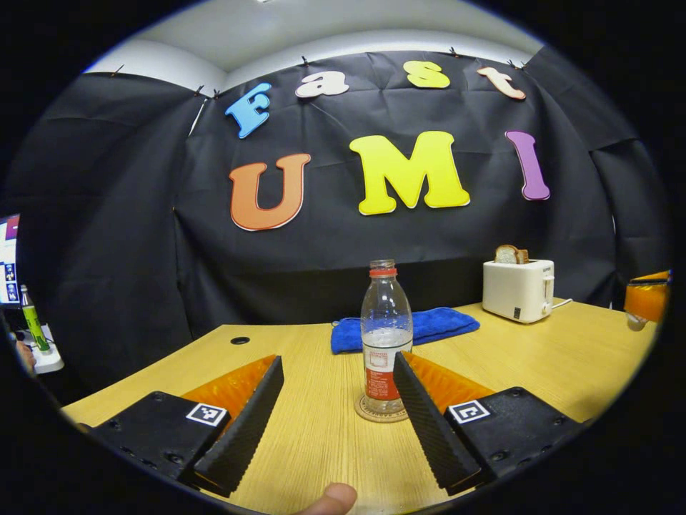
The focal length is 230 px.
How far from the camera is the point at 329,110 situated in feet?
2.113

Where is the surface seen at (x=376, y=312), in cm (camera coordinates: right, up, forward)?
(3.3, -6.0, 20.9)

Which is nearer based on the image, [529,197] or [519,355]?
[519,355]

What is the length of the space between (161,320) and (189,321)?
108 millimetres

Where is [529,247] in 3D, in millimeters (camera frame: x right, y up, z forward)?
(591, 40, 536)

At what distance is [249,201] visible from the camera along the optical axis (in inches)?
25.68

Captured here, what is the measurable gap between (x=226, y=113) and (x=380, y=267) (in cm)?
105.7

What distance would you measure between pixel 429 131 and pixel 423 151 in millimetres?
102

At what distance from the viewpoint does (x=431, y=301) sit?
60.4cm

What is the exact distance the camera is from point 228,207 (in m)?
0.658

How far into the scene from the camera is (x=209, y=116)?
704 mm

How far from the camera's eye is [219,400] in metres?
0.076

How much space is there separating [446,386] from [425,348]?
33.7 cm

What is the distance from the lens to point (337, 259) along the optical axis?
23.88 inches

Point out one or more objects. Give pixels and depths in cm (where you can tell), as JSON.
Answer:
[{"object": "green bottle", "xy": [32, 322]}, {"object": "round coaster", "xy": [384, 418], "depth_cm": 19.6}, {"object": "clear water bottle", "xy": [386, 332]}]

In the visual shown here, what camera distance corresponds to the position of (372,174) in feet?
1.980
